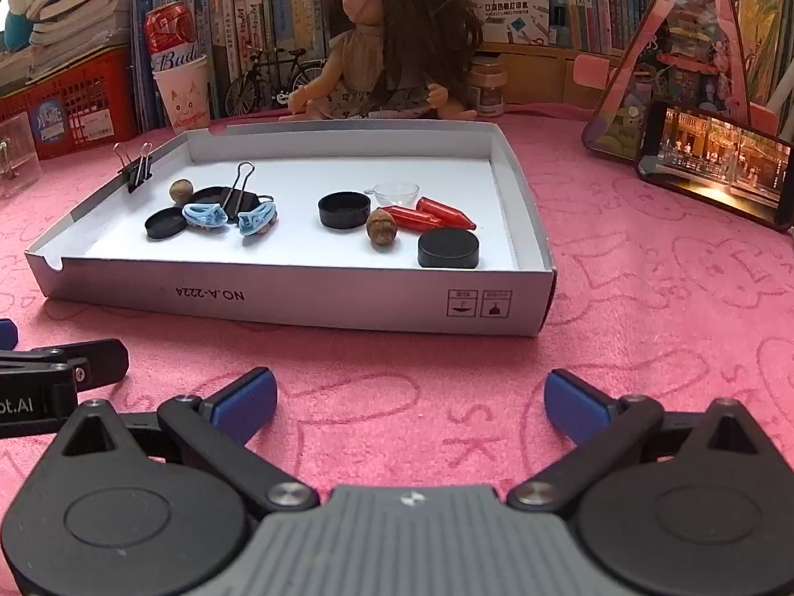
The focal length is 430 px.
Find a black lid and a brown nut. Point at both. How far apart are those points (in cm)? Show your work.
Black lid: at (443, 248), depth ≈ 22.4 cm
Brown nut: at (379, 227), depth ≈ 23.8 cm
Offset across the image ≈ 3.7 cm
Depth offset = 23.8 - 22.4 = 1.4 cm
Straight-line distance = sqrt(offset across the image^2 + depth offset^2) = sqrt(3.7^2 + 1.4^2) = 4.0 cm
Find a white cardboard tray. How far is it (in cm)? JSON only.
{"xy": [307, 273], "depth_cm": 16.8}
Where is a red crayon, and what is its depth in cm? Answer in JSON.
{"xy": [452, 216], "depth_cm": 25.3}
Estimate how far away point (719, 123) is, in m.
0.288
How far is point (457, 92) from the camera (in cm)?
43.7
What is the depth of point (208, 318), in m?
0.190
